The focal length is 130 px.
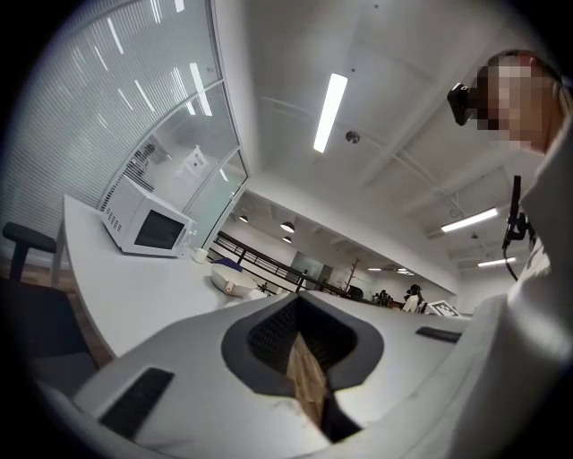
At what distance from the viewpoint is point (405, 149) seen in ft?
5.966

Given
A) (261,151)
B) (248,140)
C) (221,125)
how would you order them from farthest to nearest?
(261,151), (248,140), (221,125)

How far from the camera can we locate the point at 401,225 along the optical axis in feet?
9.702

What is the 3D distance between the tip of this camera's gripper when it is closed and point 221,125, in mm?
2104

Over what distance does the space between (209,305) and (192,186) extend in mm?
1719

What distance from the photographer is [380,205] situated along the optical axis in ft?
9.898

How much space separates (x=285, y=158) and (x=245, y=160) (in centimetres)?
116.7

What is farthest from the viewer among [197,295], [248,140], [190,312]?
[248,140]

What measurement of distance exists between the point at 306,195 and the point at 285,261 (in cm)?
258.3

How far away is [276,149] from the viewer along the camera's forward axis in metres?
2.976

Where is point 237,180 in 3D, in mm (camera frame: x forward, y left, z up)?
(2500, 1121, 901)

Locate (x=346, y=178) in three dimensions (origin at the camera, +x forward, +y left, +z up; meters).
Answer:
(3.095, -1.304, 1.154)

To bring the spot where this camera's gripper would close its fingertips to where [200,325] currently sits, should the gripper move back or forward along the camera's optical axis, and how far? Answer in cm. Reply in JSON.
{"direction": "back", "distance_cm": 6.0}

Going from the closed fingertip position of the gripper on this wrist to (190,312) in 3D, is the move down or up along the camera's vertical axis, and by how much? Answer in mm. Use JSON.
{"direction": "down", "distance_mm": 220}

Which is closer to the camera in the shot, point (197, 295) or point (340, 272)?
point (197, 295)

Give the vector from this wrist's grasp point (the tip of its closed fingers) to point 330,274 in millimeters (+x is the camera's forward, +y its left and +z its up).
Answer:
(4412, -1299, -1685)

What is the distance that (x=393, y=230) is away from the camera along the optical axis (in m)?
2.909

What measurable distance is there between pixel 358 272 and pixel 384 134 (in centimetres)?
442.0

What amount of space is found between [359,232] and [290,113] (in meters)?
2.739

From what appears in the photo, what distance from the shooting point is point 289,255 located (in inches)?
183.13

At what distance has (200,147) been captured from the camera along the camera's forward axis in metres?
1.322

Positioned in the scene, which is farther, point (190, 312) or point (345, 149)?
point (345, 149)

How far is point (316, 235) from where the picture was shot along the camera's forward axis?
474.3 centimetres

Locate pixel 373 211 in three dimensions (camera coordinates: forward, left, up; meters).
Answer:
(2.973, -1.929, 0.352)

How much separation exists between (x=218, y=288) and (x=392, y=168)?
331.3cm

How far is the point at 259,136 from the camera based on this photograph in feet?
7.415

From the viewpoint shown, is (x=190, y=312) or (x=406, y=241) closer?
(x=190, y=312)
